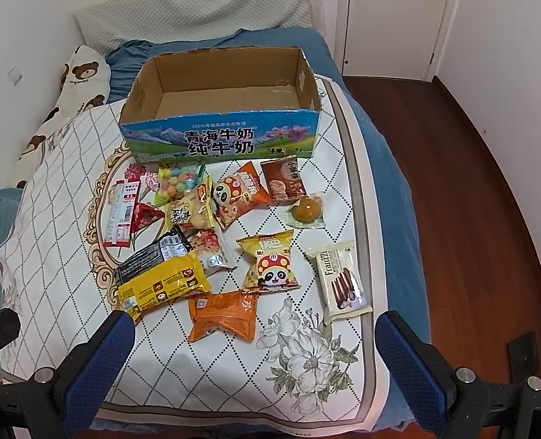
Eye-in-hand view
closer one (the spot at pixel (168, 315), the spot at pixel (297, 38)): The spot at pixel (168, 315)
nearer of the spot at pixel (184, 303) and the spot at pixel (231, 11): The spot at pixel (184, 303)
extra camera distance the spot at pixel (237, 11) compared to the spot at pixel (483, 346): 39.1 centimetres
the spot at pixel (349, 104) z-depth: 60.2 centimetres
Distance (the spot at pixel (237, 11), the spot at pixel (231, 11)): 3.9 centimetres
